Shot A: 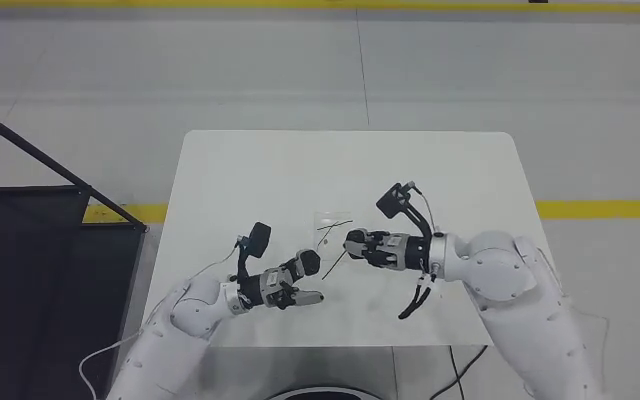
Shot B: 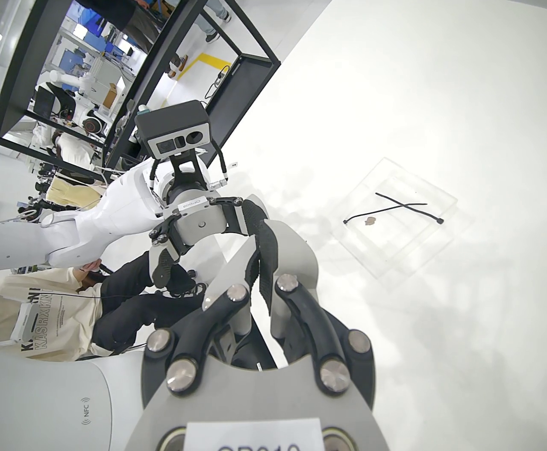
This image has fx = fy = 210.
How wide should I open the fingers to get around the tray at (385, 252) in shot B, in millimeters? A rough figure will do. Probably around 127 mm.
